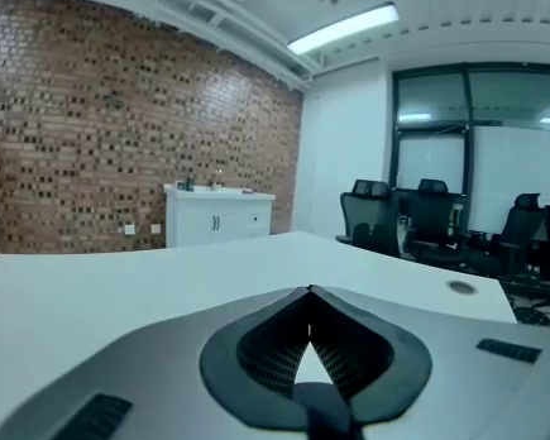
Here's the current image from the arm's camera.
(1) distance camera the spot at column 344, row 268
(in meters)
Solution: 0.390 m.
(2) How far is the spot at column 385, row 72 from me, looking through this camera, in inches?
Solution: 63.3 in.
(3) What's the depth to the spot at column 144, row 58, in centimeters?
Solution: 123.5 cm.
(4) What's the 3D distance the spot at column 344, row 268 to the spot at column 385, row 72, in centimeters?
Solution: 245.5 cm.
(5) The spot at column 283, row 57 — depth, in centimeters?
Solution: 206.6 cm.
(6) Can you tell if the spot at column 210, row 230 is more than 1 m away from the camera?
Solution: Yes.
